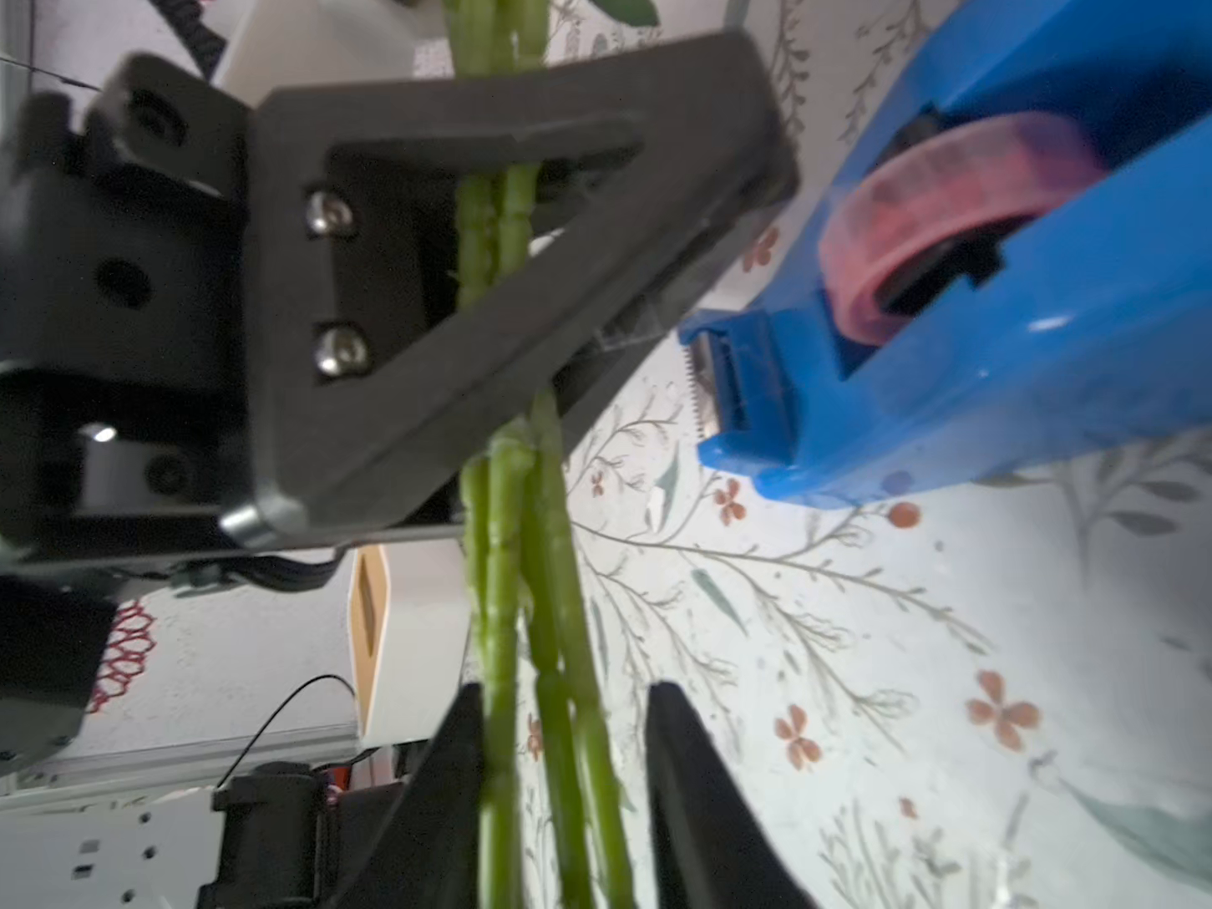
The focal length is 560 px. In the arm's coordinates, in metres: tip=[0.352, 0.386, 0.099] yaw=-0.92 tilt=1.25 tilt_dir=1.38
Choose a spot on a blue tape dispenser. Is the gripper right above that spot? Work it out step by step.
Blue tape dispenser: at (1082, 266)
Going straight down, the gripper lands at: (891, 687)
Offset right in the image ≈ 0.069 m
Offset up in the image ≈ 0.054 m
Image right, in the arm's axes = (cos(yaw), sin(yaw)) = (cos(-0.92), sin(-0.92)) = (0.606, -0.796)
Image up, in the arm's axes = (-sin(yaw), cos(yaw)) = (0.796, 0.606)
Move = offset right × image right + offset up × image up = 0.069 × (0.606, -0.796) + 0.054 × (0.796, 0.606) = (0.085, -0.022) m
New position = tip + move = (0.352, 0.386) + (0.085, -0.022) = (0.437, 0.364) m
Length of the move = √(0.085² + (-0.022)²) = 0.088 m
Lined up (within 0.02 m)? 0.088 ≥ 0.02, so no
